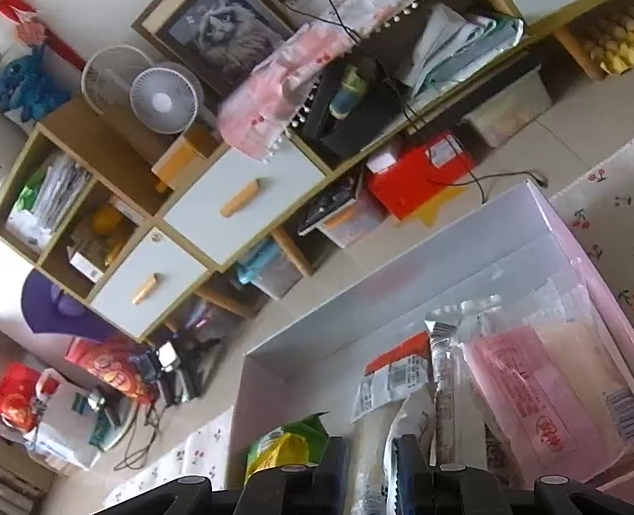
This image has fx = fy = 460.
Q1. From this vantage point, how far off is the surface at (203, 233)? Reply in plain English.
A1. From the viewpoint of this photo, the surface at (203, 233) is 1.119 meters away.

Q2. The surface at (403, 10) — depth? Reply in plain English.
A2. Relative to the camera, the surface at (403, 10) sits at a depth of 0.824 meters.

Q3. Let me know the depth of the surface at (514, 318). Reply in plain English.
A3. The surface at (514, 318) is at a depth of 0.241 meters.

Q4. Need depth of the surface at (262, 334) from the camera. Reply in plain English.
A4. The surface at (262, 334) is at a depth of 1.223 meters.

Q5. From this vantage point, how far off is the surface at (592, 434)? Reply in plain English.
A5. The surface at (592, 434) appears at a camera distance of 0.144 meters.

